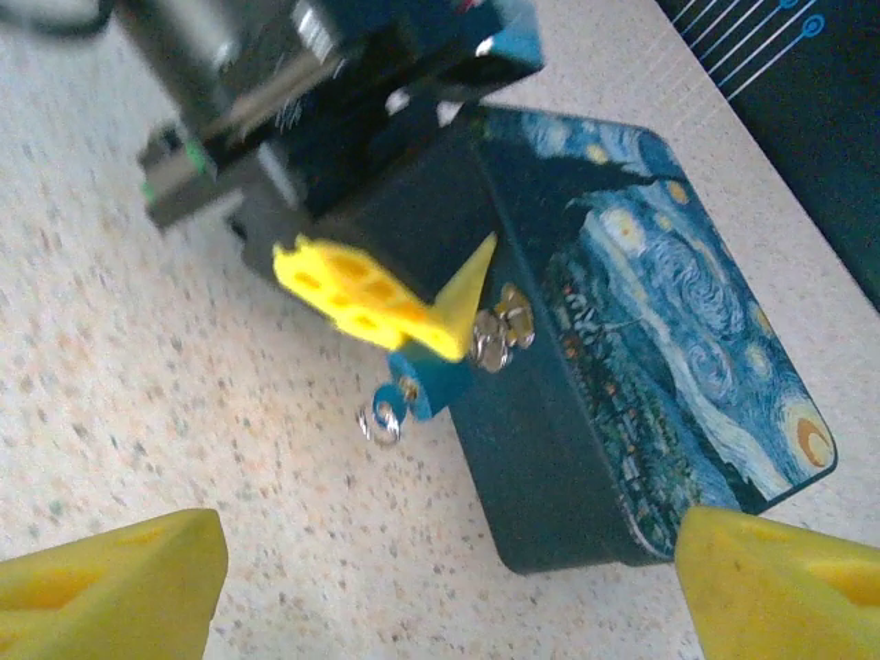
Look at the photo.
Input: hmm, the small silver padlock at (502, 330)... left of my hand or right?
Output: Right.
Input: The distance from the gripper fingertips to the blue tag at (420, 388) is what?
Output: 74 millimeters.
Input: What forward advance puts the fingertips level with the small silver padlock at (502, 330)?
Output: 98 millimeters.
